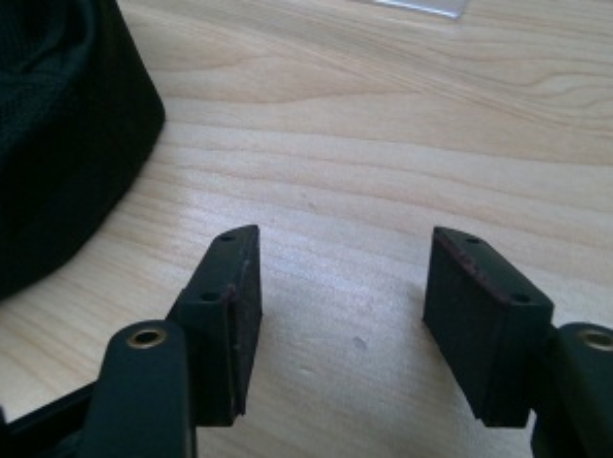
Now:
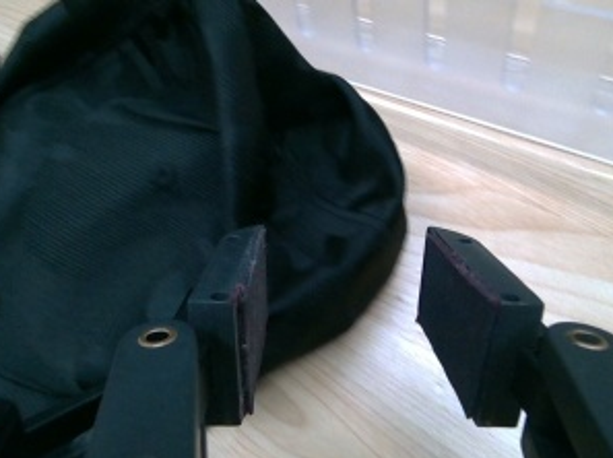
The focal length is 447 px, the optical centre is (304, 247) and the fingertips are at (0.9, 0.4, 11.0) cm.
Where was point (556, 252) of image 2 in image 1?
[357, 119]
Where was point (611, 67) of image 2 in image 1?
out of view
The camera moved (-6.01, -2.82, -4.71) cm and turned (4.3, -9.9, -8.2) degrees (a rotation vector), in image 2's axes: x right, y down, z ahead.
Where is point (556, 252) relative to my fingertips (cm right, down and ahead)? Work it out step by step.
Match in image 1: (357, 119)
Lens distortion: small
With the camera's turn undone = (357, 119) rotated by (-4.3, 9.9, 8.2) degrees = (452, 165)
Parallax in x = 452 - 556 = -104 px
Pixels from centre = 452 - 304 = 148 px
Depth = (focal length * move right - pixels from centre * move ahead) / parallax = (447 * (-6.01) - 148 * (-4.71)) / (-104) = (-2686.47 - (-697.08)) / (-104) = -1989.39 / (-104) = 19.1 cm
Right of the camera = (x - centre x) * depth / focal length = (556 - 304) * 19.1 / 447 = 10.8 cm
Down from the camera = (y - centre y) * depth / focal length = (252 - 247) * 19.1 / 447 = 0.2 cm
Offset = (right, down, depth) - fingertips = (10.8, 0.2, 19.1) - (0.9, 0.4, 11.0) = (9.9, -0.2, 8.1) cm
If I closed now, would that point be between the fingertips? no
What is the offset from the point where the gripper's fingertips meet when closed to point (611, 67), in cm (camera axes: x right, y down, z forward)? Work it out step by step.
Match in image 1: out of view, so can't triangulate
Depth ~ 17.8 cm
Right of the camera ~ 12.4 cm
Down from the camera ~ -7.3 cm
Offset = (right, down, depth) - fingertips = (12.4, -7.3, 17.8) - (0.9, 0.4, 11.0) = (11.5, -7.7, 6.8) cm
If I closed now, would that point be between the fingertips? no
